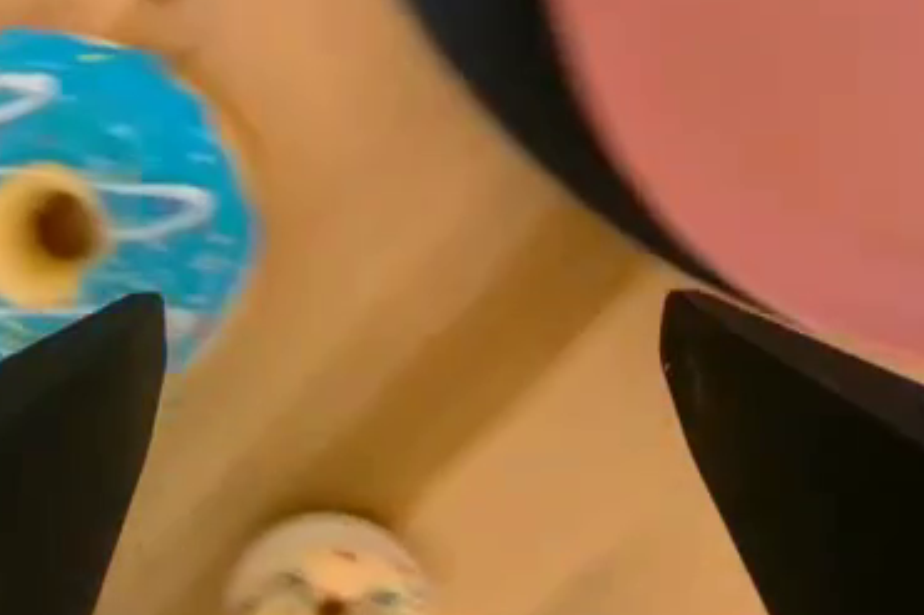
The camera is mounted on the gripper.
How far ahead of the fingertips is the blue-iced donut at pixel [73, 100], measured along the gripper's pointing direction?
63 mm
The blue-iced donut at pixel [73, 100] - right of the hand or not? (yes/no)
no
